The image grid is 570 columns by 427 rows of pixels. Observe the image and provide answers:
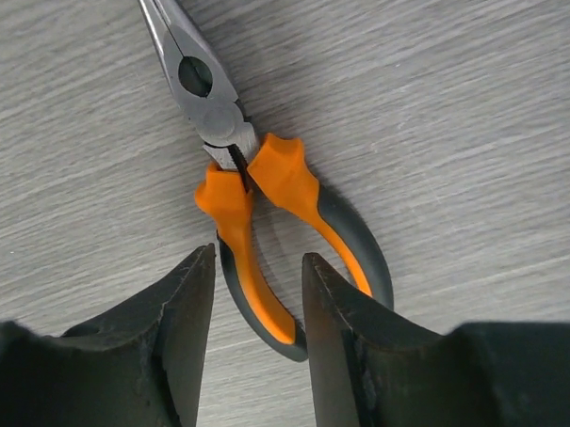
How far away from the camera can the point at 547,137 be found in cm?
14.4

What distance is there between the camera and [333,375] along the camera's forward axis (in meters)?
0.079

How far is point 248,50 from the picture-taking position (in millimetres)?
130

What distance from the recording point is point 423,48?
0.427 ft

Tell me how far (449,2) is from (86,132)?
127 mm

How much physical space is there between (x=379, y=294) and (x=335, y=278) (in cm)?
5.2

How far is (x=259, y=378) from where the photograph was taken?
7.78 inches

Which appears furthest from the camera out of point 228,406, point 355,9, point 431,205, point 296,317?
point 228,406

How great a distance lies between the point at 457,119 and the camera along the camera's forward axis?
14.1cm

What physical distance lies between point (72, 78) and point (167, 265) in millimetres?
79

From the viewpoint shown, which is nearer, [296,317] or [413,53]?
[413,53]

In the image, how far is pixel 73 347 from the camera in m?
0.042

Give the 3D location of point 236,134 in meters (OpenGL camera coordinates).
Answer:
(-0.016, 0.025, -0.128)

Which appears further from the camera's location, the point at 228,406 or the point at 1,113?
the point at 228,406

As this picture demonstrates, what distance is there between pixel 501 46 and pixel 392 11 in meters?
0.037

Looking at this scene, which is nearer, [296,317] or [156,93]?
[156,93]

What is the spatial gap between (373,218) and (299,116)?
49 mm

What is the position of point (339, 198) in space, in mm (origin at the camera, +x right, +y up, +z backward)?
(20, 5, -149)

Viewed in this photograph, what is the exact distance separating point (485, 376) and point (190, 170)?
0.129 meters

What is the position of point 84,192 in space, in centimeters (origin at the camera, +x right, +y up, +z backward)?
(-7.7, 0.8, -15.2)

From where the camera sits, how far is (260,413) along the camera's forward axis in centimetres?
20.9

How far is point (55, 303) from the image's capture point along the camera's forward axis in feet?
0.580

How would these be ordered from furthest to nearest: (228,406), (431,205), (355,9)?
(228,406) → (431,205) → (355,9)
